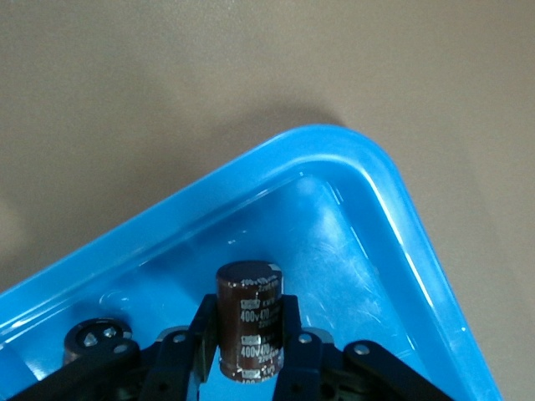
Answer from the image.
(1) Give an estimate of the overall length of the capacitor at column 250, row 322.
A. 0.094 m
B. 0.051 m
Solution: B.
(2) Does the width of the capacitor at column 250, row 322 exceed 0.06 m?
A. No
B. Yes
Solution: A.
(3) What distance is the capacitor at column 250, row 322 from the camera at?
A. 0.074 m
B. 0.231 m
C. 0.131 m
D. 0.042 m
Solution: C.
